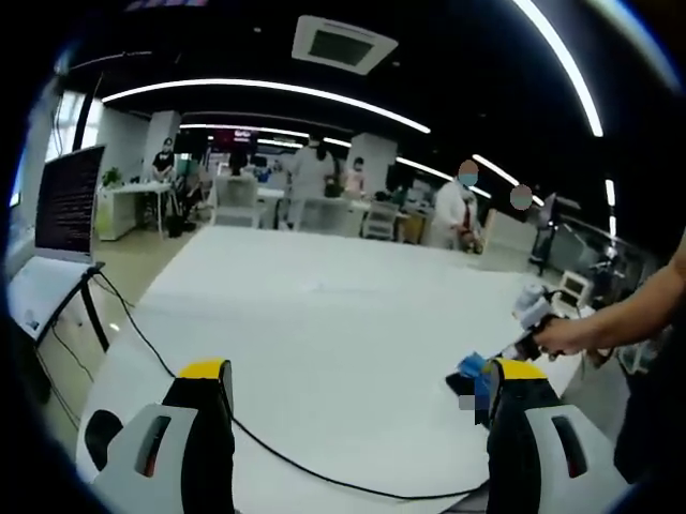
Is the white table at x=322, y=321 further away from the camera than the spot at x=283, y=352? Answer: Yes.
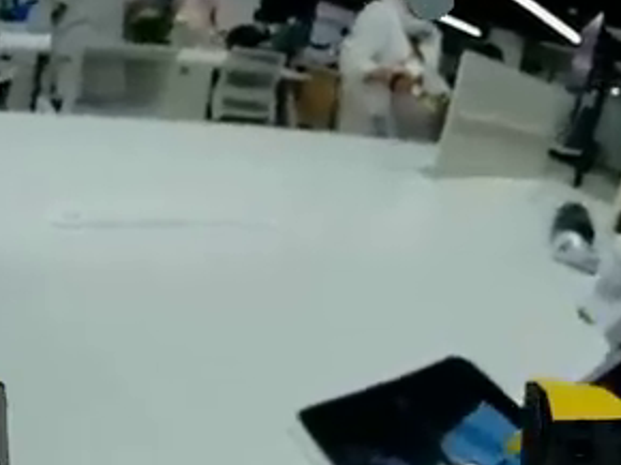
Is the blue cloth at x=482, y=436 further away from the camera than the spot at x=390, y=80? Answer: No.
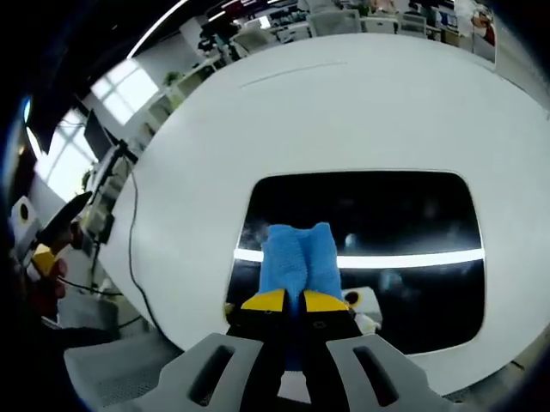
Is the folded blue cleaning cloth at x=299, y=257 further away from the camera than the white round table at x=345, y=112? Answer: No.
